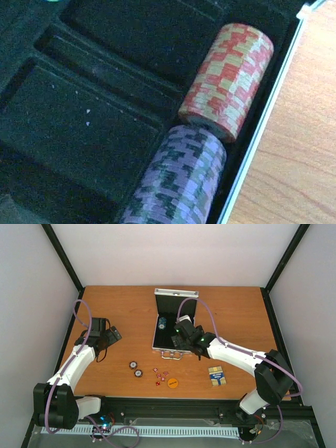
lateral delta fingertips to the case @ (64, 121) 7.5 centimeters left, approximately.
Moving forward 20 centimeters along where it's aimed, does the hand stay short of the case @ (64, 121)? Nope.
